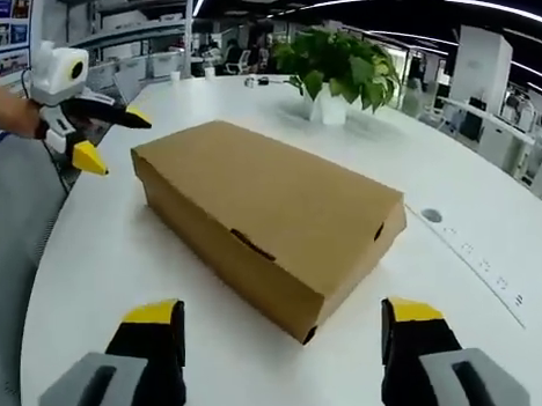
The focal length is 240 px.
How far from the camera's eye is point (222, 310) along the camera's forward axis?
0.212 metres

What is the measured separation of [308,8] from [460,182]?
22.182ft

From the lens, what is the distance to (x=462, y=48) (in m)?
3.141

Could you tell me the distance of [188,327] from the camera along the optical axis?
193 millimetres

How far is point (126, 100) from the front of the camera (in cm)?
96.1

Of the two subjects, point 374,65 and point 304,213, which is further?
point 374,65

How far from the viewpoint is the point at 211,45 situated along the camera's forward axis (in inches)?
198.97

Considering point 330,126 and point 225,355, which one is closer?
point 225,355

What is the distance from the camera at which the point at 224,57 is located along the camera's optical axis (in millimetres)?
4785

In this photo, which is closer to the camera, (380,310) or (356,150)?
(380,310)

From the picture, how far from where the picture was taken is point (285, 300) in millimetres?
164

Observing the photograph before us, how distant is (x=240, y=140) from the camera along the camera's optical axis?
0.304m

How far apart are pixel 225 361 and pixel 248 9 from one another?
6.958 m

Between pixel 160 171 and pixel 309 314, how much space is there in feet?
0.643

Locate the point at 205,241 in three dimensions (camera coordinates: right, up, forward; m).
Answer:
(-0.060, -0.035, 0.217)

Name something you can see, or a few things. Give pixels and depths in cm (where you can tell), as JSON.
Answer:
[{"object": "white table", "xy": [524, 320]}, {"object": "lid", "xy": [265, 185], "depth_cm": 22.1}]

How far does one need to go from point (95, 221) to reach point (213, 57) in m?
5.743

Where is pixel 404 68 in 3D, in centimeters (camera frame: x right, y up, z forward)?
(333.5, 338.0, 478.9)
